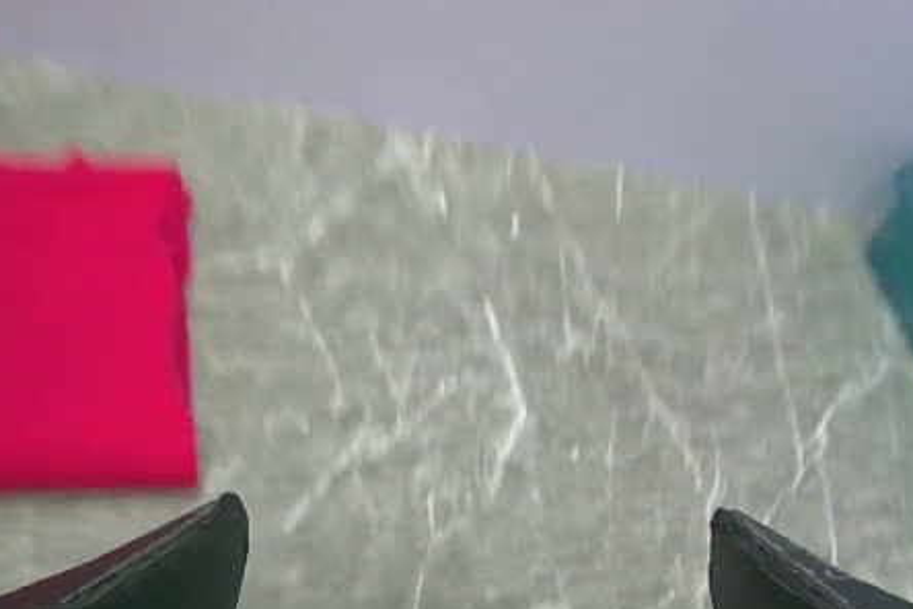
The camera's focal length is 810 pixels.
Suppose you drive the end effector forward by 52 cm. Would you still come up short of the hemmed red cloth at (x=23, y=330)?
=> no
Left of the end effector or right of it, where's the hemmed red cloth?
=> left
